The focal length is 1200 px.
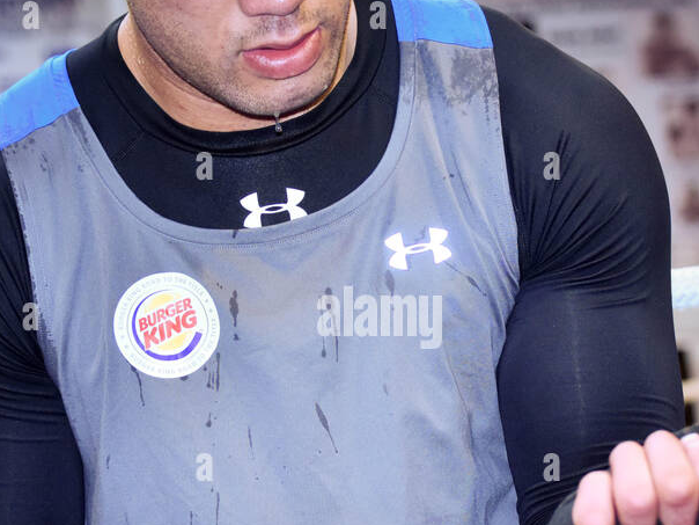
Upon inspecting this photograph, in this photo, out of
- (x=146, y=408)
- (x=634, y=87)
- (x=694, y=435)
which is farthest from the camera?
(x=634, y=87)

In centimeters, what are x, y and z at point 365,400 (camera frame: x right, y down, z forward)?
(1, 11, 97)

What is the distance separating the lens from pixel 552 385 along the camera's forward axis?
98 centimetres

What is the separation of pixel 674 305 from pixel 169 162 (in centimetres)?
47

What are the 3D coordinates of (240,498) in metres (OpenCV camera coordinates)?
(-0.09, 0.19, 0.96)

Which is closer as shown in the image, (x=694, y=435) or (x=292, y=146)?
(x=694, y=435)

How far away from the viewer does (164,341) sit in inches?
38.9

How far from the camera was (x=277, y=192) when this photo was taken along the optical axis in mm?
1055

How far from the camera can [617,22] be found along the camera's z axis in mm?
3177

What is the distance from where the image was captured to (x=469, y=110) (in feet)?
3.47

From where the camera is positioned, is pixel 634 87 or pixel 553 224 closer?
pixel 553 224

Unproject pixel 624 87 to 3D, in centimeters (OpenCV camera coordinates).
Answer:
(72, -46, 319)

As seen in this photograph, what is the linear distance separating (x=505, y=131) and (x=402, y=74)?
0.36ft

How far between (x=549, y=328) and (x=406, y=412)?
0.14 meters

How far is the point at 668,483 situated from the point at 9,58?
8.92ft

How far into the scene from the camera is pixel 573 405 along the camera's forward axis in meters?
0.97

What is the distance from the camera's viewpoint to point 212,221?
1044 millimetres

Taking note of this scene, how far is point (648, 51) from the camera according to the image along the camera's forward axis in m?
3.18

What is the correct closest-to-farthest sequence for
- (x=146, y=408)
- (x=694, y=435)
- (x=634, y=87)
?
(x=694, y=435)
(x=146, y=408)
(x=634, y=87)

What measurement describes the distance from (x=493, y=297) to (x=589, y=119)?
0.58 ft

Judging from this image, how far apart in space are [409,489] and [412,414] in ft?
0.20

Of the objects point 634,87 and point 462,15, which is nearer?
point 462,15

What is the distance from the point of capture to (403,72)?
1088 mm
